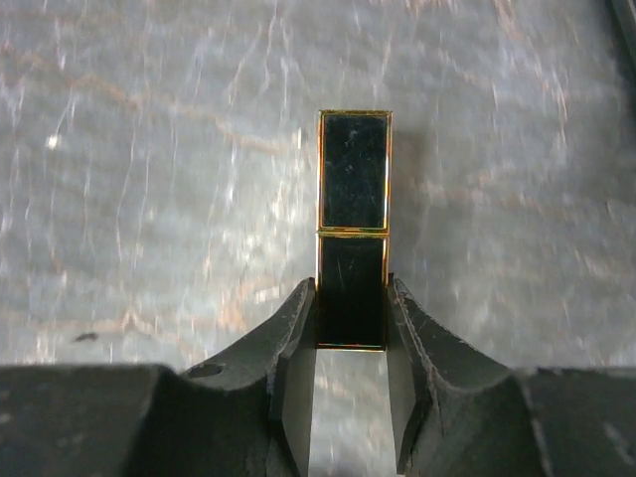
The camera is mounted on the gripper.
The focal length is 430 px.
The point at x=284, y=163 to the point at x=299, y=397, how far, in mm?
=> 102mm.
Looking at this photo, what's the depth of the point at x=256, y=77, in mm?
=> 168mm.
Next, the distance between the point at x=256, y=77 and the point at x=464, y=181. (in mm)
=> 89mm.
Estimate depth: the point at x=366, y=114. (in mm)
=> 128mm.
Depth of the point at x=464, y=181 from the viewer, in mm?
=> 155mm.
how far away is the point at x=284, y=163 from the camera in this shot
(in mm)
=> 169mm.
